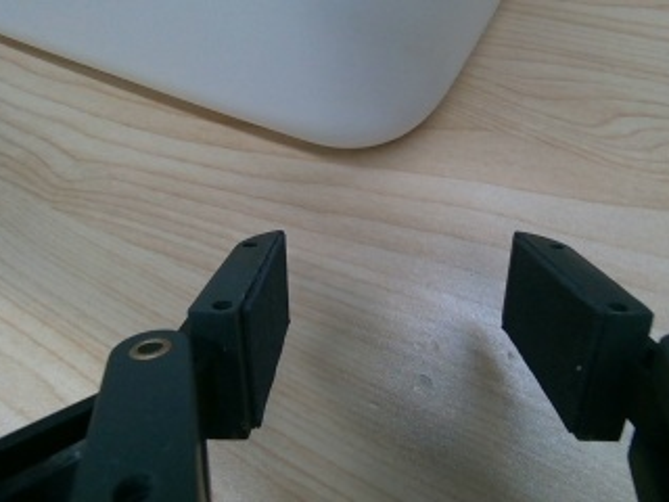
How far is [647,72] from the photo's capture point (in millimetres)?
157

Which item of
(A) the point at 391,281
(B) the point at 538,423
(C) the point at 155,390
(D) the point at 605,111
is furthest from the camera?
(D) the point at 605,111

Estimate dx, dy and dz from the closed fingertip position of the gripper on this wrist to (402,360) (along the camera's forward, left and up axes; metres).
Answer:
(0.003, -0.002, -0.021)

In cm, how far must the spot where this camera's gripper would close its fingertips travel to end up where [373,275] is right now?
1.6

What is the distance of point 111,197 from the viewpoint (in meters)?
0.149

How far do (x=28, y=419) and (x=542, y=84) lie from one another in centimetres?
18.6

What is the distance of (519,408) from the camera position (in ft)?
0.350

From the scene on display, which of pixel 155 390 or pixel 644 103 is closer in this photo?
pixel 155 390

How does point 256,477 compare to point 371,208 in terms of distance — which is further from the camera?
point 371,208

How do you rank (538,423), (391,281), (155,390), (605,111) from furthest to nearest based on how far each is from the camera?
(605,111) → (391,281) → (538,423) → (155,390)

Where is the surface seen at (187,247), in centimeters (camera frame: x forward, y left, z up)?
(13.7, 4.3, 0.1)

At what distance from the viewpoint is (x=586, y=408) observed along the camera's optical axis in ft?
0.234

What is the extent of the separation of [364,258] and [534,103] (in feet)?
0.276

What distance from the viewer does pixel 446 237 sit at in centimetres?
13.1

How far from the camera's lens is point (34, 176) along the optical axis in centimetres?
15.6

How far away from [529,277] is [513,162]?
6.8 cm

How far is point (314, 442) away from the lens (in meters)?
0.108

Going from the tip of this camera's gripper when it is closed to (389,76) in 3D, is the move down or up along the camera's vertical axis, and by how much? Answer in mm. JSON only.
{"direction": "up", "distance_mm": 51}

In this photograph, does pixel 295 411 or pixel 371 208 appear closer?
pixel 295 411

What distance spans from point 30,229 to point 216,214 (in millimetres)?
58

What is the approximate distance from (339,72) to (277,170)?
44 millimetres

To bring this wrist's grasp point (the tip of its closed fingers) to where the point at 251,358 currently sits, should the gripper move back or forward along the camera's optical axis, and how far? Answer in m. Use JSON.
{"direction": "back", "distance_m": 0.039}

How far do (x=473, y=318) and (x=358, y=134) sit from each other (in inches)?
2.43

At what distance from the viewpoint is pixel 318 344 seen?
119 millimetres

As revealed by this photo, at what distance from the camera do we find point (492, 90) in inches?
6.23

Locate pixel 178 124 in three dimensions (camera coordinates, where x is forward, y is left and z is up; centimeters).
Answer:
(16.3, 5.4, 4.5)

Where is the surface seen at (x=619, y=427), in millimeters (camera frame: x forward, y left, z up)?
(72, -47, -29)
